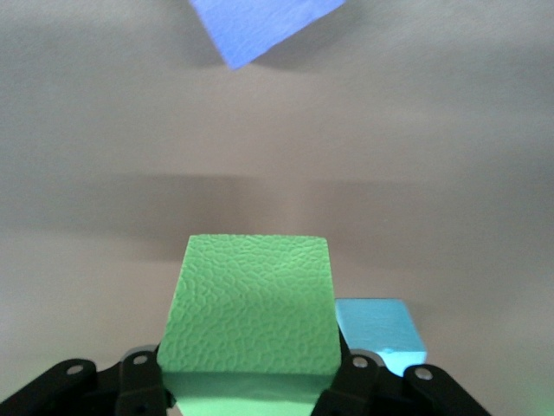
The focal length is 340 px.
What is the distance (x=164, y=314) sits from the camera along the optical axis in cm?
31.3

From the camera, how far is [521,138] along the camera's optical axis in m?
0.230

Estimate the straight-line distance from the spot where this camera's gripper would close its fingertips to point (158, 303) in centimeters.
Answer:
17.5

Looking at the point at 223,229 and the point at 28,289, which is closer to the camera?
the point at 223,229

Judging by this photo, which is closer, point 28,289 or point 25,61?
point 25,61

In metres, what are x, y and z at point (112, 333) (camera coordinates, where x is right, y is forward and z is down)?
(-0.163, 0.326, 0.119)

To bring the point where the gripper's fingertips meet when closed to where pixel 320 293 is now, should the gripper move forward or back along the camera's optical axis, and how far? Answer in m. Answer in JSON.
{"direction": "back", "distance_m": 0.042}

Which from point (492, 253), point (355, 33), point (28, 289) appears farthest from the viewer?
point (28, 289)

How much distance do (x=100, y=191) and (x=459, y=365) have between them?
381 millimetres

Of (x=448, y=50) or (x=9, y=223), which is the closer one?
(x=448, y=50)

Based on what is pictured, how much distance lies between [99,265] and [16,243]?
6.7cm

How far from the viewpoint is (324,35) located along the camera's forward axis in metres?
0.195

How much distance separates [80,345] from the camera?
336 mm

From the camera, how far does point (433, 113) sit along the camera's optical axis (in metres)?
0.222

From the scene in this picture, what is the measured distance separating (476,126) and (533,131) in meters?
0.040

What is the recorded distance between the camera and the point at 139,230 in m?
0.267

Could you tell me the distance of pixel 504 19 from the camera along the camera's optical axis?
0.195m

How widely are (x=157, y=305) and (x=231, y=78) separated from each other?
0.212m

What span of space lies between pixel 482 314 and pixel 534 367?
0.110 metres

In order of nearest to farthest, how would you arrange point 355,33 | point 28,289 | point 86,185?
point 355,33
point 86,185
point 28,289

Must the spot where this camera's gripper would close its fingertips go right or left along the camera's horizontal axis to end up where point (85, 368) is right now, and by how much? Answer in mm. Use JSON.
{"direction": "left", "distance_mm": 51}

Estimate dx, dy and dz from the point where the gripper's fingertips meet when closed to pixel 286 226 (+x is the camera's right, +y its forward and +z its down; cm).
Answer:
(1.5, 10.1, -5.1)

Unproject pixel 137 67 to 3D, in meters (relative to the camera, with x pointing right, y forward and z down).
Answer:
(-0.089, 0.208, -0.090)

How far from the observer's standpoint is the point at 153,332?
0.325 metres

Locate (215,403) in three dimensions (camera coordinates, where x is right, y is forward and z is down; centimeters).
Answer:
(-2.2, 11.4, 6.6)

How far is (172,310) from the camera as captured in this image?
11.6 cm

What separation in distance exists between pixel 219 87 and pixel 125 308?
0.721ft
